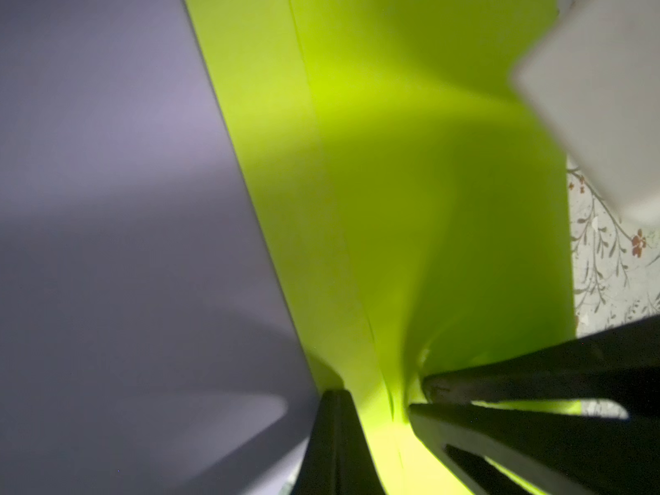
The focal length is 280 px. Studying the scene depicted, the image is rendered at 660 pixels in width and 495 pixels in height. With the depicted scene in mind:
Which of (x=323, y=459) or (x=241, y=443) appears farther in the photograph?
(x=241, y=443)

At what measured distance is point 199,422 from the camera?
0.081 metres

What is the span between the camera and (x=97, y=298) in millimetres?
68

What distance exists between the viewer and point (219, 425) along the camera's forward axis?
84 millimetres

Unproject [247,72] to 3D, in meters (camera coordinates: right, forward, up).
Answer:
(-0.021, 0.071, 0.042)

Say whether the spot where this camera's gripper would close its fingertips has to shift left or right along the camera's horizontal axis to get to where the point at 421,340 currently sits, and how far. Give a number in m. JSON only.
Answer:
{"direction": "right", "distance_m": 0.035}

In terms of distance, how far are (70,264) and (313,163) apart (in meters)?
0.064

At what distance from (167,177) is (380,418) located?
10.2 centimetres

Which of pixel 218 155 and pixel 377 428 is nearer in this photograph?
pixel 218 155

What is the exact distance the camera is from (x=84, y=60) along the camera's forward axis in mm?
62

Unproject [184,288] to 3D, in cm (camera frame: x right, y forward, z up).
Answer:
(-3.9, 7.6, -1.0)

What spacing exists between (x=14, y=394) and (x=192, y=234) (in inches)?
1.99

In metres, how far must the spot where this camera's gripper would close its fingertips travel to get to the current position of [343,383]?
0.007

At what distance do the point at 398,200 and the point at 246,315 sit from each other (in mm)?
61

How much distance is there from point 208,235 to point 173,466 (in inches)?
2.48

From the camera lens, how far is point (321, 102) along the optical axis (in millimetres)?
79

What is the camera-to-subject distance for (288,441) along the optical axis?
0.093m

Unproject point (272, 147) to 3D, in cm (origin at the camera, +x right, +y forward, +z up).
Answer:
(-1.6, 7.7, 2.6)

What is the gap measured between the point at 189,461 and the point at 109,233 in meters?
0.064

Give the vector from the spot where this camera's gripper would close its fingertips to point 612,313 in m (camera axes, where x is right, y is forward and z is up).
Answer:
(0.180, 0.080, 0.011)

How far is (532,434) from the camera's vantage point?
0.070m

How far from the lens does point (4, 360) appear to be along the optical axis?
0.063 m

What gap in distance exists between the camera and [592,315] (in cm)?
16.6

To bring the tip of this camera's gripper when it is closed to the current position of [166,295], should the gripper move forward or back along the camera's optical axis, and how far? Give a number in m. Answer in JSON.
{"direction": "back", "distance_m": 0.021}
